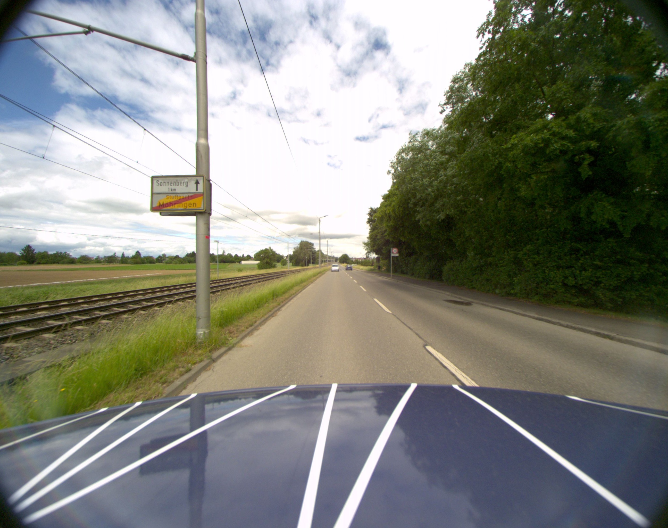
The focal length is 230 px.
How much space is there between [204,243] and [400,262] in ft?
100

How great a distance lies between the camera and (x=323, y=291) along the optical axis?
45.8 ft

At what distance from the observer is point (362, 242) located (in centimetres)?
5096

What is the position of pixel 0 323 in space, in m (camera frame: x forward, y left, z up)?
(7.05, 10.07, -1.72)

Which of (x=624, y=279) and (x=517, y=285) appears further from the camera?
(x=517, y=285)

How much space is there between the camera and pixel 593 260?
7507 mm

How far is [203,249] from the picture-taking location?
4244mm

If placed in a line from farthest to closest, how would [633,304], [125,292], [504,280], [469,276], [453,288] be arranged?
[125,292]
[453,288]
[469,276]
[504,280]
[633,304]

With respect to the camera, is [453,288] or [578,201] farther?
[453,288]

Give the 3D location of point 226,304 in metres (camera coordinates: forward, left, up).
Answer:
(5.91, 2.74, -0.96)

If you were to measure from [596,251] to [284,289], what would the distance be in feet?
38.4

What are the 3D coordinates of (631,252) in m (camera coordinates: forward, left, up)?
(7.76, -9.79, 0.45)

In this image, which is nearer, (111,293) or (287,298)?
(287,298)

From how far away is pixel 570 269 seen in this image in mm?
7785

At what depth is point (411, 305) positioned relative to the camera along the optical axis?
30.3 ft

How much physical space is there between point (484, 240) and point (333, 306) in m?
8.58

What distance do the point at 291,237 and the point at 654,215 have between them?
34060 millimetres

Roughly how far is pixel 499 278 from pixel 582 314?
454 centimetres

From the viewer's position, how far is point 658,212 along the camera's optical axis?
6.47 metres

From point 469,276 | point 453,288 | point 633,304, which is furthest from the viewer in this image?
point 453,288

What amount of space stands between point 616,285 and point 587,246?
4.67 feet

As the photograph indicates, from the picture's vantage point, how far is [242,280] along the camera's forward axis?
81.3 ft

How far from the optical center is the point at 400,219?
15.8 meters
